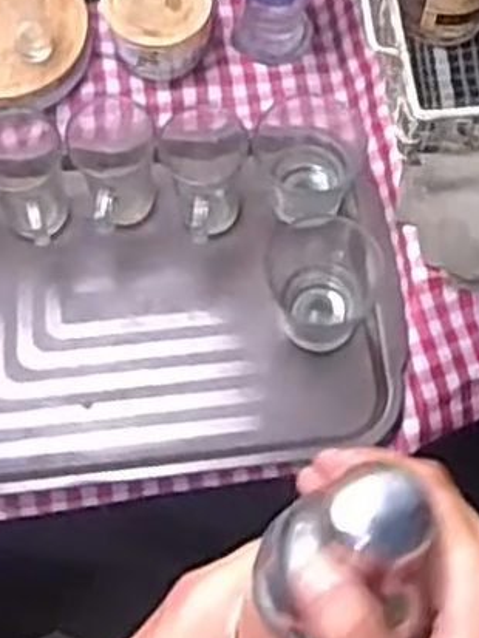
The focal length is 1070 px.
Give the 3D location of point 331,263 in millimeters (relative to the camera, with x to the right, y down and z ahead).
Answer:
(76, -46, 880)

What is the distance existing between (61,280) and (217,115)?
20.4 centimetres

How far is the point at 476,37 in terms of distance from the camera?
0.95m

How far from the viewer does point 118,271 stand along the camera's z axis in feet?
3.09

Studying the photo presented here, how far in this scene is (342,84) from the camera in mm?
977

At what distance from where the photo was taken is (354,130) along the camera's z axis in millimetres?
947

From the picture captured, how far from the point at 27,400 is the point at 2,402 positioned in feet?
0.06

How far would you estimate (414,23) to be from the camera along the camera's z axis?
892 mm

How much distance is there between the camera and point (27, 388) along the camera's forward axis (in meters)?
0.90

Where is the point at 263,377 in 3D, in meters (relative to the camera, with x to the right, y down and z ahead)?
(0.020, 0.047, 0.896)

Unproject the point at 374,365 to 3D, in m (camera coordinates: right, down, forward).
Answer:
(0.112, 0.037, 0.887)

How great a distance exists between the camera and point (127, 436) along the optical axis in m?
0.89

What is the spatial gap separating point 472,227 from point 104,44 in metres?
0.39

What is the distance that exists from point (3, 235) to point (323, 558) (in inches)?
24.55

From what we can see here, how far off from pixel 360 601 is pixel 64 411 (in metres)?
0.55

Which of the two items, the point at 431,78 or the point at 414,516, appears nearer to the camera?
the point at 414,516

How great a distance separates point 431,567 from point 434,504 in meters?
0.02

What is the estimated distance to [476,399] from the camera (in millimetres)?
894

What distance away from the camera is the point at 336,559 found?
0.39 meters
